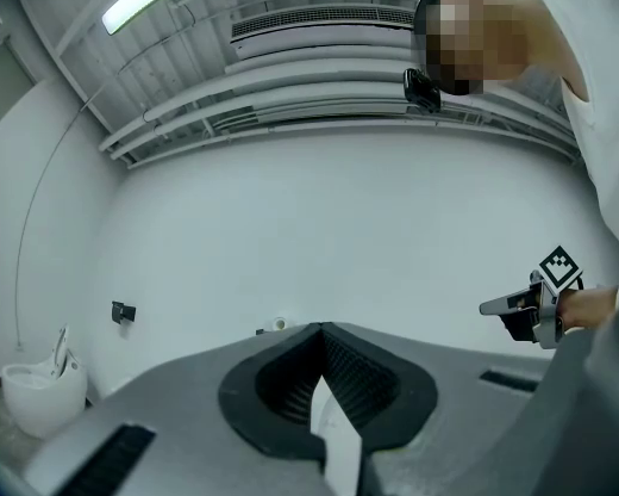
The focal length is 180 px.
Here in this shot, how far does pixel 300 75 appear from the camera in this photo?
92.5cm

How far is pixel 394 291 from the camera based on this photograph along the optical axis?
791 mm

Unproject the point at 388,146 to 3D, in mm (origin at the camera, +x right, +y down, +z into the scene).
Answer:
(584, -748, 1135)

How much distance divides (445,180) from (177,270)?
6.025 ft

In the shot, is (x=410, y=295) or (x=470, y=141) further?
(x=470, y=141)

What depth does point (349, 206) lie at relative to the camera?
0.989m

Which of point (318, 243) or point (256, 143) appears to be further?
point (256, 143)

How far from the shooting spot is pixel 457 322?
26.88 inches

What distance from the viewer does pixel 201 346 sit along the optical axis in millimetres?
818

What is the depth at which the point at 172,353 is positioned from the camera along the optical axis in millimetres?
819

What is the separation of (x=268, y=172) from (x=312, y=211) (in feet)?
1.563

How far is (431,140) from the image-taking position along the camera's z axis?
1.119 metres

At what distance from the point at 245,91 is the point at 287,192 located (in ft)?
2.897

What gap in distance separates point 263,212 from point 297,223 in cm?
22.8

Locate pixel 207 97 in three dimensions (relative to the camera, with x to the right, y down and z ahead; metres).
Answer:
(-0.871, -1.242, 1.100)

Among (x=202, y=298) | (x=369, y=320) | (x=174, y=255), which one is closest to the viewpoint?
(x=369, y=320)

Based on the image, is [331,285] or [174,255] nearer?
[331,285]

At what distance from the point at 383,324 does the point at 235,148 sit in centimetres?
167.1

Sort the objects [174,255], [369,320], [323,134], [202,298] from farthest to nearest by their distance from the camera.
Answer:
[323,134] > [174,255] > [202,298] > [369,320]

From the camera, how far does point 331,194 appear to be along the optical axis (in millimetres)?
1036

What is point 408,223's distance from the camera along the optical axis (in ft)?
2.953

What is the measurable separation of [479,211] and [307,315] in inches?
47.23

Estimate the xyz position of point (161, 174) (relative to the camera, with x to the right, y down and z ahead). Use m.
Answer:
(-1.502, -0.709, 1.434)
